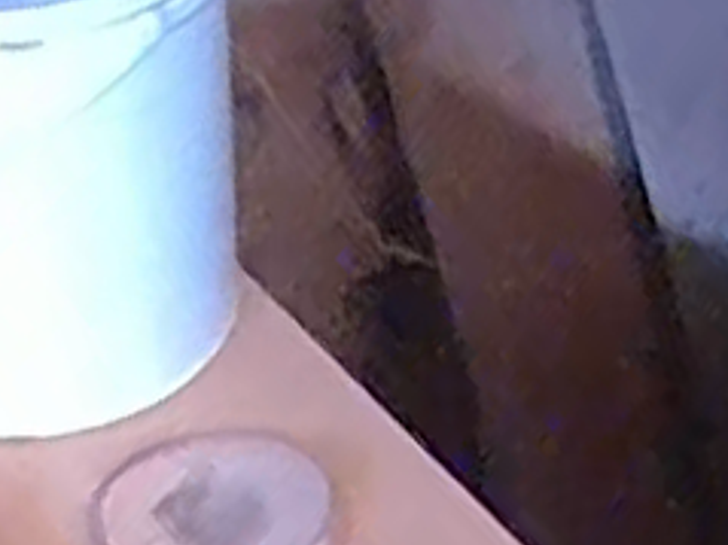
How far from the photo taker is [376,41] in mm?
1171

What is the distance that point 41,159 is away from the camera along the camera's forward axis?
643mm

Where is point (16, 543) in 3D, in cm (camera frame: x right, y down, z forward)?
(-12.7, 10.0, 65.5)

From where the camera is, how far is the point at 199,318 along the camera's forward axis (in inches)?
28.79

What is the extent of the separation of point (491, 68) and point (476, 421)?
0.927ft

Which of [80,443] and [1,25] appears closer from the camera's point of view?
[1,25]

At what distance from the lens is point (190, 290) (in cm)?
71.9

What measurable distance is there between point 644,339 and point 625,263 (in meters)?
0.053

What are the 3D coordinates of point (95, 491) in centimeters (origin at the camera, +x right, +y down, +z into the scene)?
(-10.4, 8.5, 69.3)

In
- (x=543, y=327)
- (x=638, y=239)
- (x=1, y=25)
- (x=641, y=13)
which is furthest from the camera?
(x=543, y=327)

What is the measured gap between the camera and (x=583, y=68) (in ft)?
3.389

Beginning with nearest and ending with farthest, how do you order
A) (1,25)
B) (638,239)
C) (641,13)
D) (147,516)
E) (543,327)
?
(1,25) → (147,516) → (641,13) → (638,239) → (543,327)

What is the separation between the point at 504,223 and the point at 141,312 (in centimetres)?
49.1

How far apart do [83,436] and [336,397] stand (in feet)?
0.341

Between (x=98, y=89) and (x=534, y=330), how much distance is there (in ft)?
1.968

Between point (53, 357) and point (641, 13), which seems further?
point (641, 13)

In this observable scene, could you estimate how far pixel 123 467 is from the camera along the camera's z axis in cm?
70.5

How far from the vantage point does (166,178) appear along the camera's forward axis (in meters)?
0.676

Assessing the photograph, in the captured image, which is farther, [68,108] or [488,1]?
[488,1]

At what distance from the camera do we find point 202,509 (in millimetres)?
684

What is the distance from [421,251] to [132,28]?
0.629 meters

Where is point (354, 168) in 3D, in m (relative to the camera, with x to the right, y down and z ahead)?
(-0.006, -0.073, 1.238)

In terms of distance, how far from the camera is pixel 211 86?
0.681 m
